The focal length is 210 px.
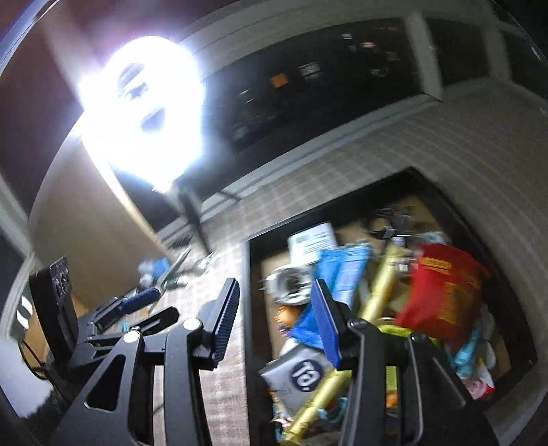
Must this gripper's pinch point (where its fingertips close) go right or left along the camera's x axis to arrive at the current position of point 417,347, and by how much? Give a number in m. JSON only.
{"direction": "right", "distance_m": 0.051}

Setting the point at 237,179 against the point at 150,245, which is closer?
the point at 150,245

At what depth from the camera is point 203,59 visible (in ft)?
1.126

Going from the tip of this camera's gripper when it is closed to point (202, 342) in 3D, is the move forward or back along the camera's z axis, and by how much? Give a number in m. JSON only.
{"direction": "back", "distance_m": 0.059}

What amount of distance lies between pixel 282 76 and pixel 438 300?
0.571m

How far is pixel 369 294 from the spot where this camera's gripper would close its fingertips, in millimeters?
132

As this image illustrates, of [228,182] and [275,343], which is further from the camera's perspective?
[228,182]

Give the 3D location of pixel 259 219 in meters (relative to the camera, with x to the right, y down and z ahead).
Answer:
(-0.032, -0.024, 0.461)

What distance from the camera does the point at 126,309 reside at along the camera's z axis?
190 mm

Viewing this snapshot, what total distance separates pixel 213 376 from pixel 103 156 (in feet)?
1.735

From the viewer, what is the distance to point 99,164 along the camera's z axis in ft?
1.177

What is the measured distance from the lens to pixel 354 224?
334mm

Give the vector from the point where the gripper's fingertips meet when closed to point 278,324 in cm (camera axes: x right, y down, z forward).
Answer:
(0.4, 9.1, 13.7)

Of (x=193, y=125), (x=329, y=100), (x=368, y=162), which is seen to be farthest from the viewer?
(x=329, y=100)

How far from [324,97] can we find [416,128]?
28.0 centimetres

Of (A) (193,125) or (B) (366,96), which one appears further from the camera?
(B) (366,96)

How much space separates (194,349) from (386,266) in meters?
0.217

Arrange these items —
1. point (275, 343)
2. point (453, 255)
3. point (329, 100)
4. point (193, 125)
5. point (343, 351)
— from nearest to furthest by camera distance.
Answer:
point (343, 351), point (453, 255), point (275, 343), point (193, 125), point (329, 100)

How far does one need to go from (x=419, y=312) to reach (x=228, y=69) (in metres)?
0.584

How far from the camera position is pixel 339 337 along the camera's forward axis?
69 mm

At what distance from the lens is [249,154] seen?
1.788ft

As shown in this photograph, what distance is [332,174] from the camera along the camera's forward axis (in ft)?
1.494

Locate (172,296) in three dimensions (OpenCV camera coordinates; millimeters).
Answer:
(-230, 148, 418)

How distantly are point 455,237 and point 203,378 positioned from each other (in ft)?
1.395

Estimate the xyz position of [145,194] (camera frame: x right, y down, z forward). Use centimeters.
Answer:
(-38.4, -10.7, 53.8)

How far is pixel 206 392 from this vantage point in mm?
232

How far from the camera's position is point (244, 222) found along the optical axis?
477mm
